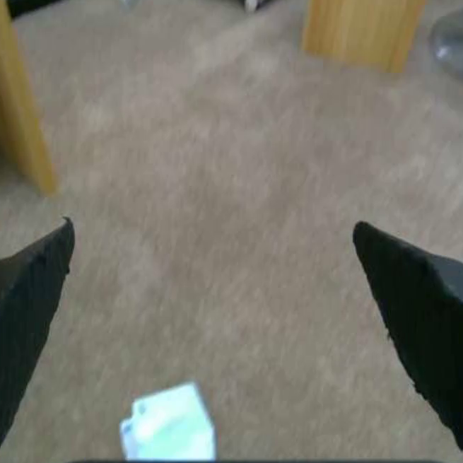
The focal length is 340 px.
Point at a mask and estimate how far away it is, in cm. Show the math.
Position in the image: (170, 427)
Edge pixels: (121, 421), (211, 421)
Span in pixels = 211 - 121 = 90 px
Real span ≈ 9.4 cm
Distance from the camera = focal length * real span / span in pixels = 340 * 9.4 / 90 = 35.5 cm
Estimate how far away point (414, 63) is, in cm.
81.8
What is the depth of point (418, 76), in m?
0.776
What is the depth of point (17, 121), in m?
0.507
